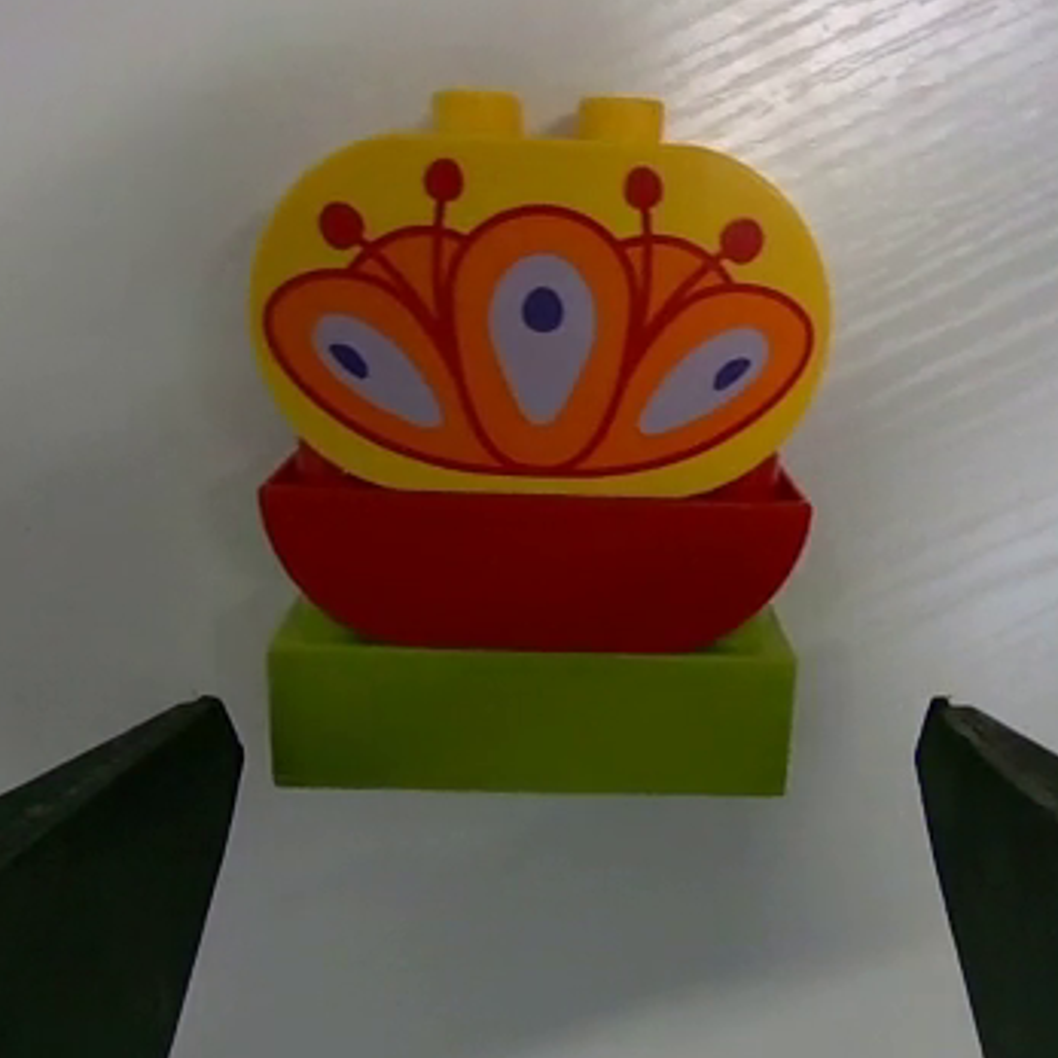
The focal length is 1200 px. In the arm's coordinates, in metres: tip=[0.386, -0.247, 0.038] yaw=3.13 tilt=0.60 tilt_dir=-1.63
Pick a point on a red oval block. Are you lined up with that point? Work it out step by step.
Red oval block: at (449, 571)
Going straight down, the gripper lands at: (573, 729)
Gap right in the image ≈ -0.014 m
Gap up in the image ≈ 0.022 m
Image right, in the arm's axes = (cos(yaw), sin(yaw)) = (cos(3.13), sin(3.13)) = (-1.000, 0.012)
Image up, in the arm's axes = (-sin(yaw), cos(yaw)) = (-0.012, -1.000)
Move = gap right × image right + gap up × image up = -0.014 × (-1.000, 0.012) + 0.022 × (-0.012, -1.000) = (0.014, -0.022) m
Goal = tip + move = (0.386, -0.247) + (0.014, -0.022) = (0.400, -0.269) m
Length of the move = √(0.014² + (-0.022)²) = 0.026 m
Lined up (within 0.02 m)? 0.026 ≥ 0.02, so no
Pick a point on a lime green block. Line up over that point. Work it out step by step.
Lime green block: at (367, 714)
Going straight down, the gripper lands at: (573, 729)
Gap right in the image ≈ -0.025 m
Gap up in the image ≈ 0.004 m
Image right, in the arm's axes = (cos(yaw), sin(yaw)) = (cos(3.13), sin(3.13)) = (-1.000, 0.012)
Image up, in the arm's axes = (-sin(yaw), cos(yaw)) = (-0.012, -1.000)
Move = gap right × image right + gap up × image up = -0.025 × (-1.000, 0.012) + 0.004 × (-0.012, -1.000) = (0.025, -0.004) m
Goal = tip + move = (0.386, -0.247) + (0.025, -0.004) = (0.411, -0.251) m
Length of the move = √(0.025² + (-0.004)²) = 0.025 m
Lined up before moving (within 0.02 m)? 0.025 ≥ 0.02, so no
